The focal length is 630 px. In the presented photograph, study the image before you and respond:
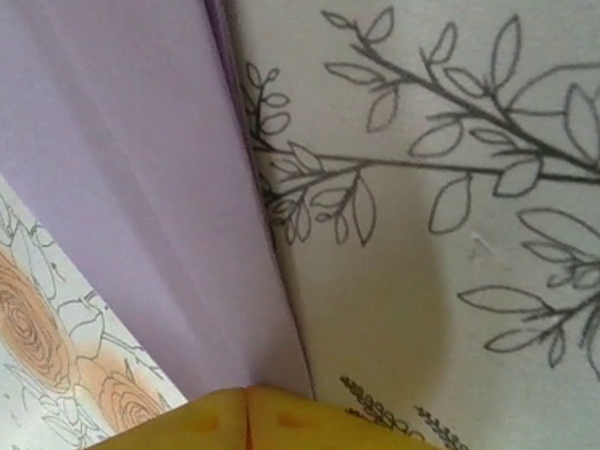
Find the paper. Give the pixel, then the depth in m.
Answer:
(44, 33), 0.083 m

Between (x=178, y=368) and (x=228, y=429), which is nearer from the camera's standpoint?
(x=228, y=429)

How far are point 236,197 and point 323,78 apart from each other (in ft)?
0.067

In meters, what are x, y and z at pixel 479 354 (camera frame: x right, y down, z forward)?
(0.018, 0.013, 0.066)

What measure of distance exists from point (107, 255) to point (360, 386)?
0.152ft

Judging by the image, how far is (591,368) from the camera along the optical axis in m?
0.059

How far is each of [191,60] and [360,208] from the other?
2.5 cm

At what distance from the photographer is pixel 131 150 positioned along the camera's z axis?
0.083 m

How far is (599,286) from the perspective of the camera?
55 millimetres

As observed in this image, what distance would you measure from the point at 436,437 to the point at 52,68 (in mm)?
70

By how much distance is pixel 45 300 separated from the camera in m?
0.130

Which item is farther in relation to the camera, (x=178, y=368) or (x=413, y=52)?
(x=178, y=368)

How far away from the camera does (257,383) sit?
0.091 meters

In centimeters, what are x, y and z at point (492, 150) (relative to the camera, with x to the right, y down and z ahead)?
(1.6, -0.6, 5.5)

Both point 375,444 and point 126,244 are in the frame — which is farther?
point 126,244

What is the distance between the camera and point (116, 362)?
4.77 inches

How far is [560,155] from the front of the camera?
52 millimetres

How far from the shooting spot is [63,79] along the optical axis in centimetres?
8.5
